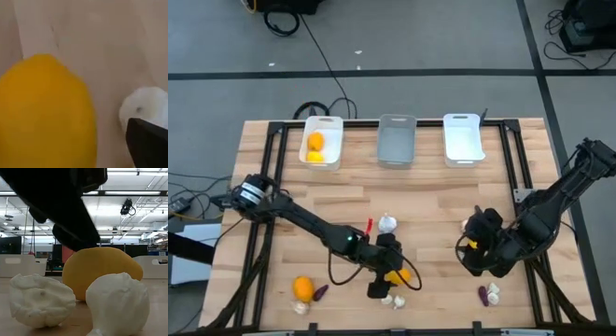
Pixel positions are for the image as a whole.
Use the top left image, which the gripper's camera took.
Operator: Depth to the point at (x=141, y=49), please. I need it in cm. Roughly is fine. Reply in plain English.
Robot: The distance between the lens and the point at (x=141, y=49) is 20 cm.
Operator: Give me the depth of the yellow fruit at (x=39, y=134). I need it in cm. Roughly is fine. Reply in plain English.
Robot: The z-distance from the camera to the yellow fruit at (x=39, y=134) is 10 cm.
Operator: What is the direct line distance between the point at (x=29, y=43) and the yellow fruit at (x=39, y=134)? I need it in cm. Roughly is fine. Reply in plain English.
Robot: distance from the point at (x=29, y=43) to the yellow fruit at (x=39, y=134) is roughly 8 cm
